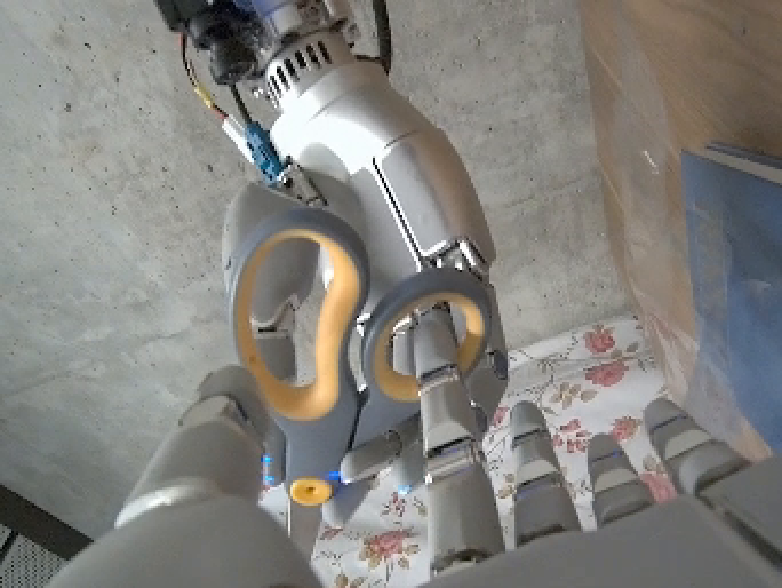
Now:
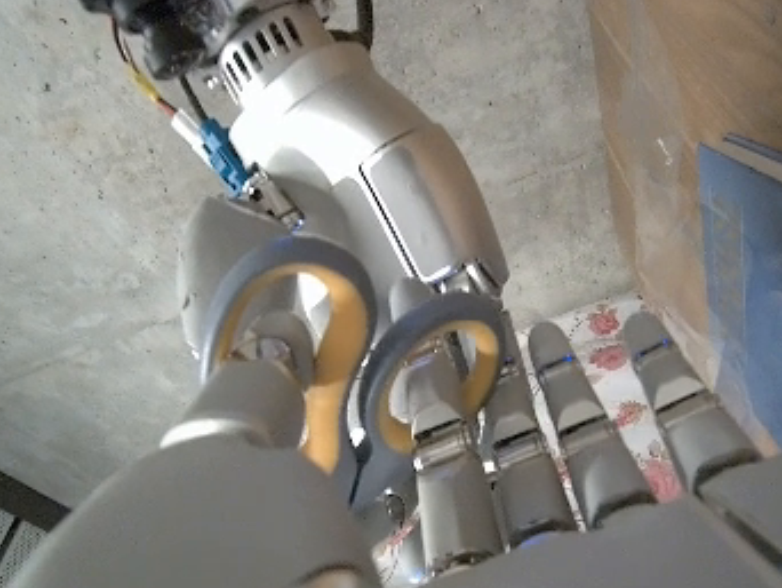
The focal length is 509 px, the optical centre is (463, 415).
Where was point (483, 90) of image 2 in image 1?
[483, 116]
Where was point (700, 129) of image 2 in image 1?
[684, 139]
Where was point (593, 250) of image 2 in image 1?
[590, 273]
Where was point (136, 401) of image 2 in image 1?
[137, 415]
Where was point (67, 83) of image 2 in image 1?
[88, 104]
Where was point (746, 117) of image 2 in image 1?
[725, 124]
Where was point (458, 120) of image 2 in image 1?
[459, 145]
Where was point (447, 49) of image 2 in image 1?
[449, 77]
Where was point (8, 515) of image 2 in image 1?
[4, 529]
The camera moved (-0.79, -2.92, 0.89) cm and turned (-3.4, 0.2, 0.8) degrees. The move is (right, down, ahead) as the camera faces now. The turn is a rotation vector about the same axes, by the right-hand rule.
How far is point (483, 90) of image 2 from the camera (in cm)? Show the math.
Same point in image 1: (483, 116)
Lens distortion: small, but non-square pixels can throw off triangulation
Depth by eye ≈ 74.5 cm
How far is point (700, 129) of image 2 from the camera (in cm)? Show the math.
Same point in image 1: (684, 139)
Lens distortion: small, but non-square pixels can throw off triangulation
Depth by eye ≈ 39.9 cm
